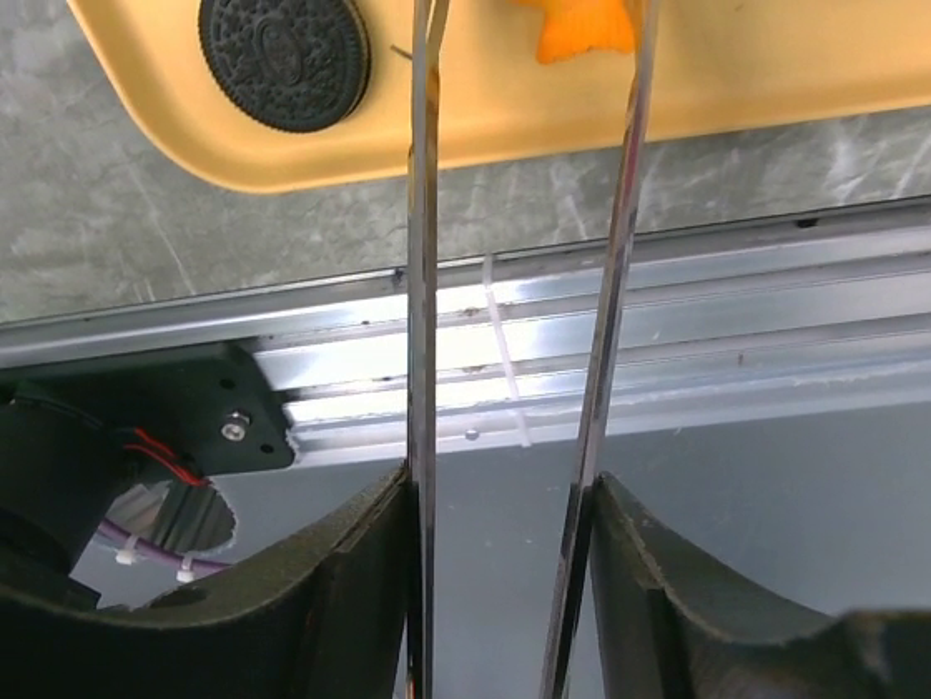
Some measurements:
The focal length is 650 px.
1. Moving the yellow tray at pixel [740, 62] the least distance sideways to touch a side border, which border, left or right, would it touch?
right
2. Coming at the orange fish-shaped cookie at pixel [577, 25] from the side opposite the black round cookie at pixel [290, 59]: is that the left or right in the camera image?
right
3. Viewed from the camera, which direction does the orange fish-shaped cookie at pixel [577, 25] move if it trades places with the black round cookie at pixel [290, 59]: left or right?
left
